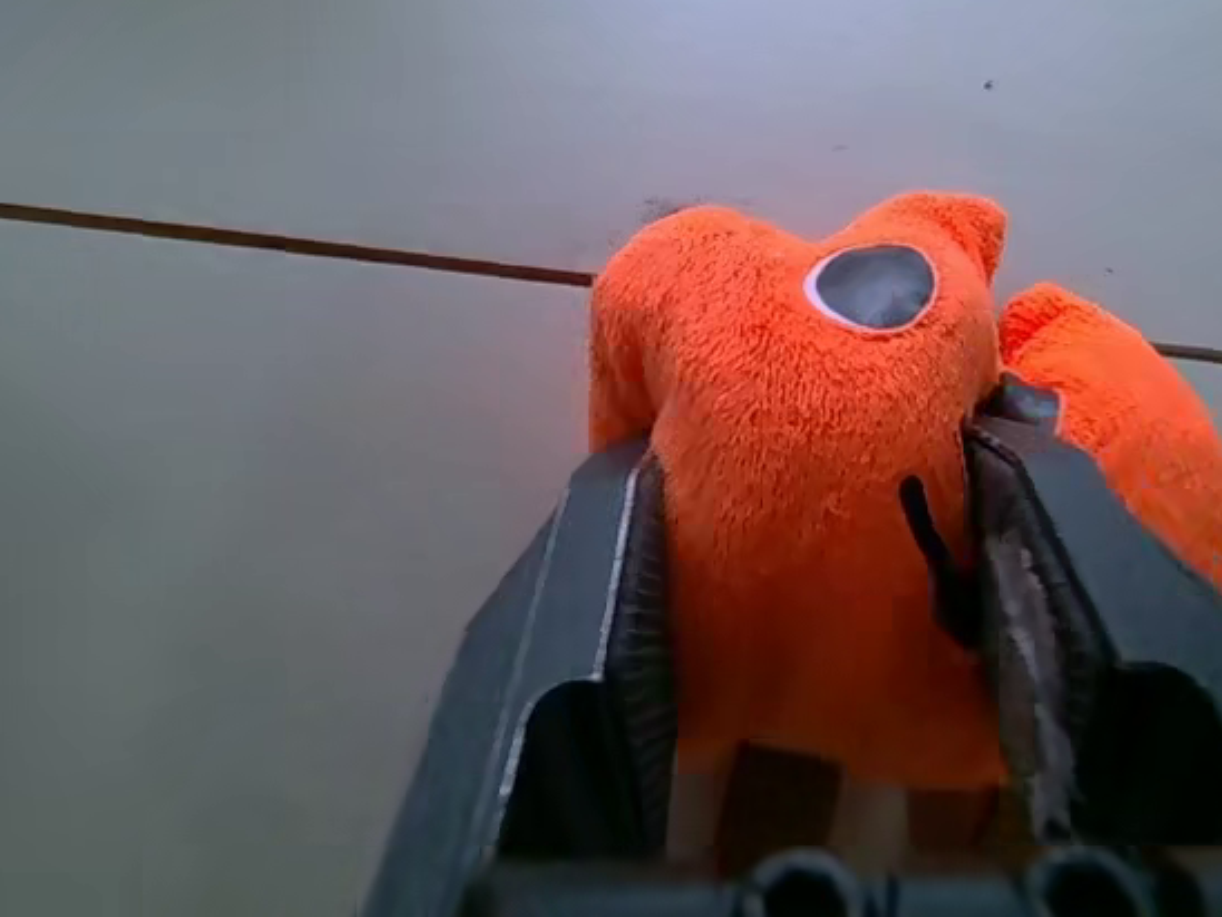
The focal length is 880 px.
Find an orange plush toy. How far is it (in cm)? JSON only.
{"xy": [794, 375], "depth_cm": 8.5}
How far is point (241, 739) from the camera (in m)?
0.092
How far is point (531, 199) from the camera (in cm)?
14.1
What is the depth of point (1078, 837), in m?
0.065
